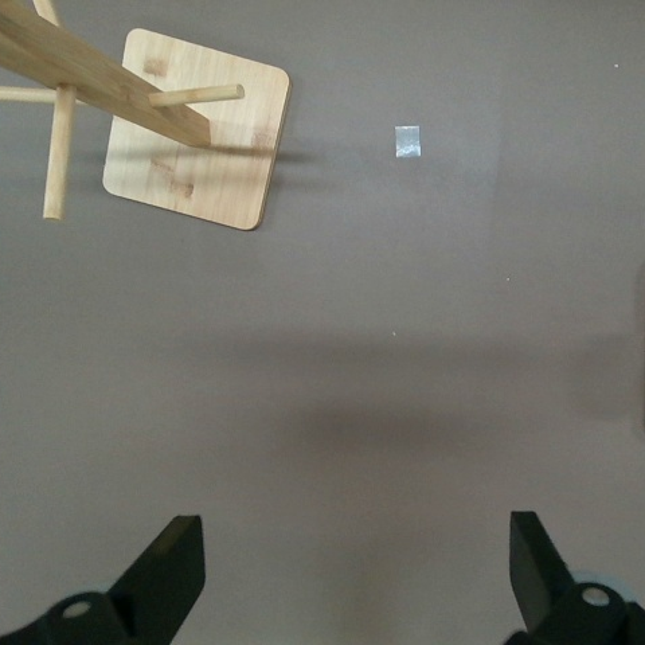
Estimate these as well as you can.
Centering the tool tip on the wooden peg near x=222, y=93 calls for a sideways translation of 10.9cm left.
Moving straight along its axis, the tool tip reaches the level of the wooden peg near x=222, y=93 after 21.8cm.
